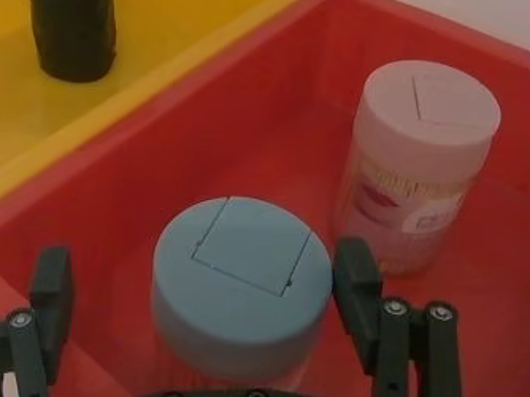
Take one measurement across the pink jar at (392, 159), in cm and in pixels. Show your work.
Physical size: about 4.6 cm
Edge pixels: (351, 143), (467, 189)
Size in the image = sqrt((467 - 351)^2 + (189 - 143)^2) = 125 px
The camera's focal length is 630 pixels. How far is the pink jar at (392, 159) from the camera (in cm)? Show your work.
Distance from the camera = focal length * physical size / size in the image = 630 * 4.6 / 125 = 23.2 cm
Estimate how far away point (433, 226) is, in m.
0.245
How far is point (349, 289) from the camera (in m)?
0.160
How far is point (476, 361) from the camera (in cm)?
24.7
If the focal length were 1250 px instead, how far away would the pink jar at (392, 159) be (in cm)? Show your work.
Distance from the camera = focal length * physical size / size in the image = 1250 * 4.6 / 125 = 46.0 cm
